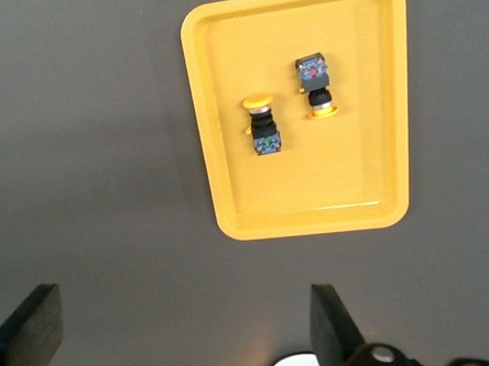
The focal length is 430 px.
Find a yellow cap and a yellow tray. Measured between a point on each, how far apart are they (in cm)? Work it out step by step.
Yellow cap: at (254, 101), depth ~ 54.7 cm
Yellow tray: at (336, 176), depth ~ 60.0 cm
Gap across the image ~ 15.7 cm
Depth gap = 60.0 - 54.7 = 5.3 cm
Distance = sqrt(gap across the image**2 + depth gap**2) = sqrt(15.7**2 + 5.3**2) = 16.6 cm
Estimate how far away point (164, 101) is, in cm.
59.3
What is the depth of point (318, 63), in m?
0.520
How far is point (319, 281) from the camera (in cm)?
67.0
